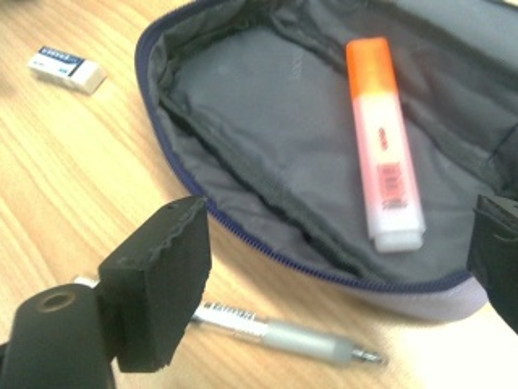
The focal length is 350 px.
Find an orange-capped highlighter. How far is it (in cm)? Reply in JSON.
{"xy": [395, 222], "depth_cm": 15.9}
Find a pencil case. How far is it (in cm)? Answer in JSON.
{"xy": [502, 78], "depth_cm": 17.7}
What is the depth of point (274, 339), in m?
0.156
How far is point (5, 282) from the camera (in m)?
0.172
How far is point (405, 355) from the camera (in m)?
0.159
